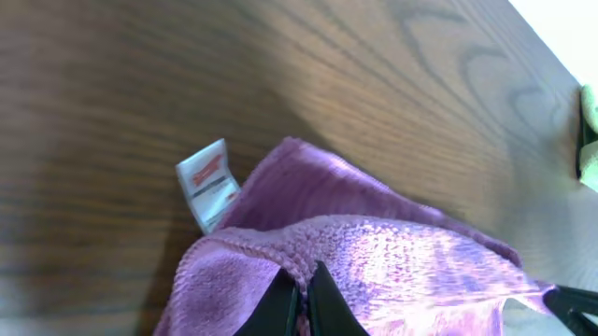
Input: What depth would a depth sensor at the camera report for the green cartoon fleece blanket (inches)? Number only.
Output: Not visible
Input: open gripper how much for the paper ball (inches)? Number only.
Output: Not in this picture
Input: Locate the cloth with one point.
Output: 392,261
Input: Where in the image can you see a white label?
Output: 207,183
